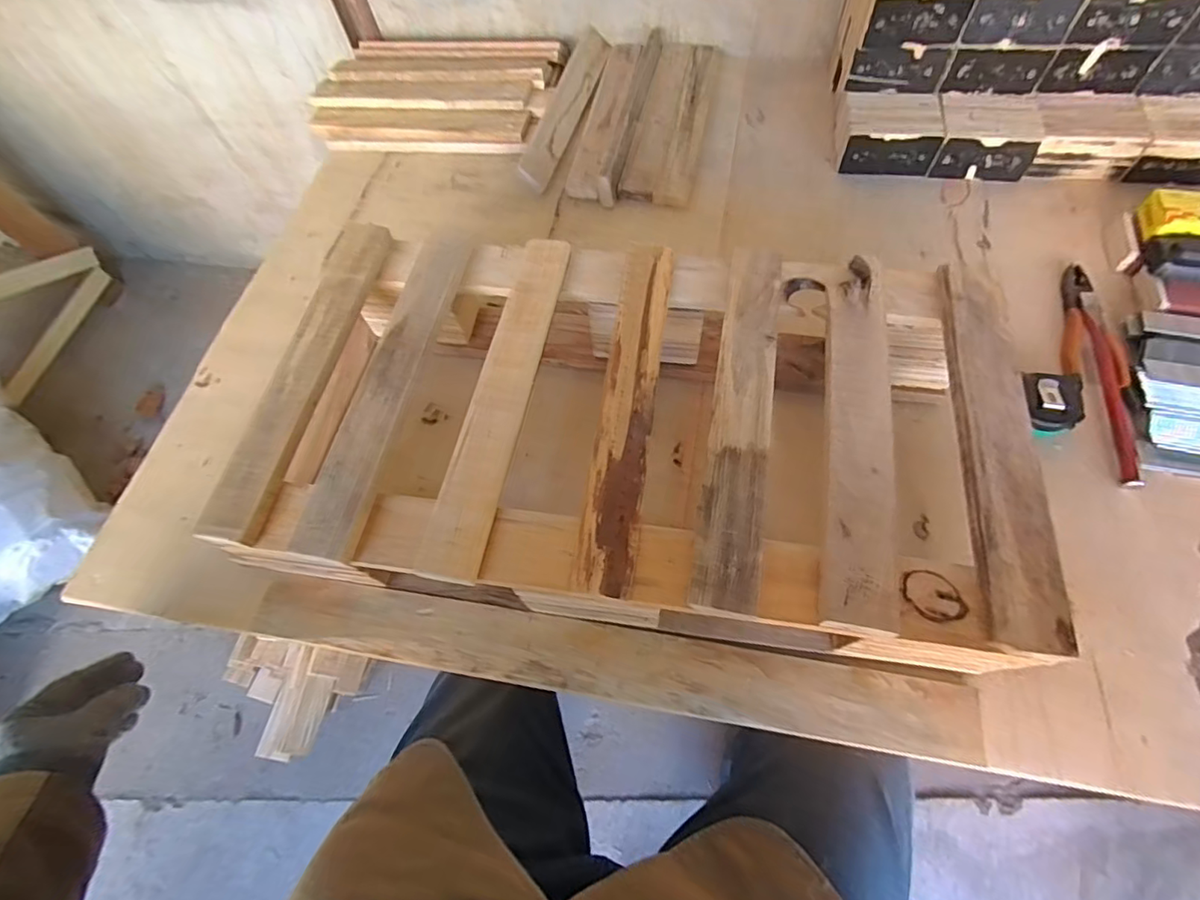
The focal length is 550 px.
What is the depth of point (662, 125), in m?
0.819
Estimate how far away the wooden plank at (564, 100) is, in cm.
85.6
